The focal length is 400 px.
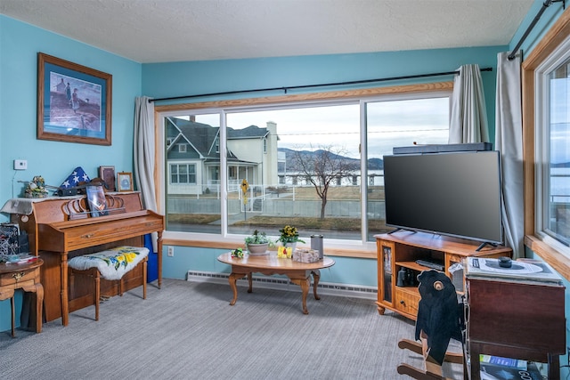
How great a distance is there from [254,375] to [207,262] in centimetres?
223

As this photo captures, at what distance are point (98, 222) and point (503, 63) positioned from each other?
3.69 meters

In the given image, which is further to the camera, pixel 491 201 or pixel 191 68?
pixel 191 68

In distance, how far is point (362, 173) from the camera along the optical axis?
4.01 metres

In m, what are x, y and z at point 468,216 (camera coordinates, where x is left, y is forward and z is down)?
(-1.37, 2.98, 0.20)

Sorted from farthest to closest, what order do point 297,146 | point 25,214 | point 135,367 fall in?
point 297,146, point 25,214, point 135,367

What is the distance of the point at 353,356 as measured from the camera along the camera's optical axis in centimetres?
271

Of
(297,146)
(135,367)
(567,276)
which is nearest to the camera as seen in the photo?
(567,276)

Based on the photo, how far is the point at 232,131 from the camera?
4590mm

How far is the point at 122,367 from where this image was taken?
257 centimetres

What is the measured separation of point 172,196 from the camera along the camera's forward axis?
4.86 m

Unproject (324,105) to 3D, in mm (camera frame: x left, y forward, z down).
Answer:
(-416, 4184, -888)

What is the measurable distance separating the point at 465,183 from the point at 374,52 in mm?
1632

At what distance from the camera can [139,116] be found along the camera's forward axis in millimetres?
4586

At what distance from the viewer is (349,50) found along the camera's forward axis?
385 cm

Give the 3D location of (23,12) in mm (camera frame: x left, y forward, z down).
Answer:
(2099, 3201, -1423)

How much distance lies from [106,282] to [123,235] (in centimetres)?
62

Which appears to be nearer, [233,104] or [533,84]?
[533,84]

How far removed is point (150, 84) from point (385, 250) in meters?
3.30

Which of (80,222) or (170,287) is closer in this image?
(80,222)

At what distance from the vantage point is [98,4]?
3.01 meters

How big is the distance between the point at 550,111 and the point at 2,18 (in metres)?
4.24

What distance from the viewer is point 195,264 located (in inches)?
181
